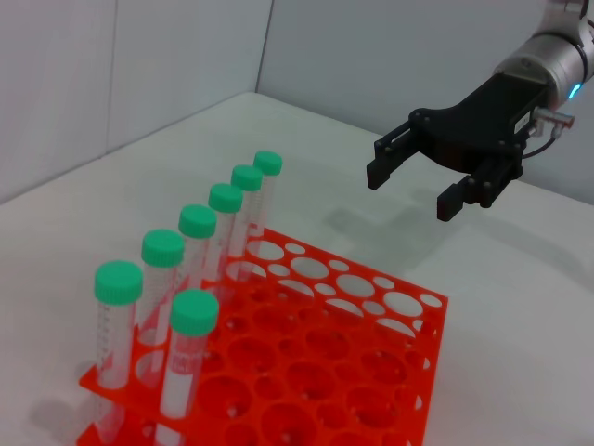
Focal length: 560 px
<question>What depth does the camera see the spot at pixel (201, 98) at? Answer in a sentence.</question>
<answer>The depth of the spot at pixel (201, 98) is 75.4 cm.</answer>
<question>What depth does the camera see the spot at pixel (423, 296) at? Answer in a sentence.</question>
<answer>The depth of the spot at pixel (423, 296) is 44.1 cm.</answer>
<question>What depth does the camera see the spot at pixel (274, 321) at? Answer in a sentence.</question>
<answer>The depth of the spot at pixel (274, 321) is 34.8 cm.</answer>
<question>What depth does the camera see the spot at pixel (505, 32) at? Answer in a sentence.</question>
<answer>The depth of the spot at pixel (505, 32) is 78.2 cm.</answer>
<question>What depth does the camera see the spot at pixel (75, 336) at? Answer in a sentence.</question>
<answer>The depth of the spot at pixel (75, 336) is 35.3 cm.</answer>
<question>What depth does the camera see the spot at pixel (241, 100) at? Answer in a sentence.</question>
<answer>The depth of the spot at pixel (241, 100) is 84.8 cm.</answer>
